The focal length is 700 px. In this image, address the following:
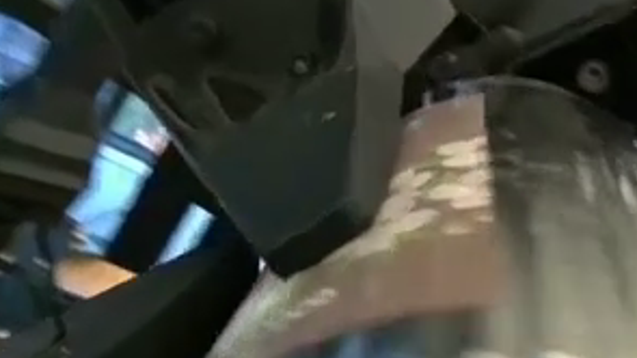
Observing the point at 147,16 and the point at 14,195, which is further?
the point at 14,195

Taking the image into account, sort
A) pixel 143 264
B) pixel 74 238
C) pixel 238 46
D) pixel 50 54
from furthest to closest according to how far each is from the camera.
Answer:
pixel 143 264 → pixel 74 238 → pixel 50 54 → pixel 238 46

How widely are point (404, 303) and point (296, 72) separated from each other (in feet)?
0.26

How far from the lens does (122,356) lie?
0.07 metres

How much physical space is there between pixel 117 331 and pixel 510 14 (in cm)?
17.3

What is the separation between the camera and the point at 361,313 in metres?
0.07

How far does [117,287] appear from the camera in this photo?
8.9 cm

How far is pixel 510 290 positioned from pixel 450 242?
12mm

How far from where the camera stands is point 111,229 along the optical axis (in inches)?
37.89

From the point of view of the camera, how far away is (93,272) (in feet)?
2.28

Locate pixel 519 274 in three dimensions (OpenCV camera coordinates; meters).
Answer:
(0.020, 0.010, 0.068)

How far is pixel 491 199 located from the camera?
8.4cm

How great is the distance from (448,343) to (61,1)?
0.94 meters

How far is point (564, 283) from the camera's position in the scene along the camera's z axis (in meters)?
0.07

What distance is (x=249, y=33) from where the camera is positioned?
0.460 ft

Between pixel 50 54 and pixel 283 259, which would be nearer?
pixel 283 259

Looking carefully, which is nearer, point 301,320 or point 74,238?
point 301,320

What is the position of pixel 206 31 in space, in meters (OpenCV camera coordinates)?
(-0.021, -0.029, 0.142)

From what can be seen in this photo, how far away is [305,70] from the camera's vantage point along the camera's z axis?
138mm

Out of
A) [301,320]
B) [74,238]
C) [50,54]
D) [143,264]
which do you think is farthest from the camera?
[143,264]

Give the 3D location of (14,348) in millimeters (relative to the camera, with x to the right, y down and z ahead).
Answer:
(-29, 16, 74)

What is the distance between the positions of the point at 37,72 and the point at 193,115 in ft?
1.29

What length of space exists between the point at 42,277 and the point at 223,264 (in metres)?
0.53
